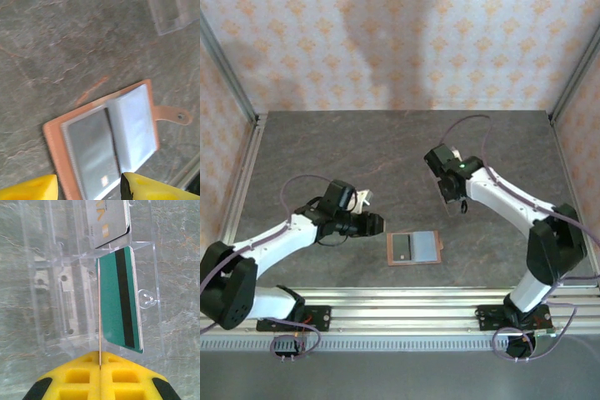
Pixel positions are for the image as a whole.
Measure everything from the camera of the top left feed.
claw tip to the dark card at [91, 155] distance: 8.8 centimeters.
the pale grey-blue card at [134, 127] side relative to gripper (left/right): Right.
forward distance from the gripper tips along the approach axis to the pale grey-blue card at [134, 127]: 12.1 centimeters.
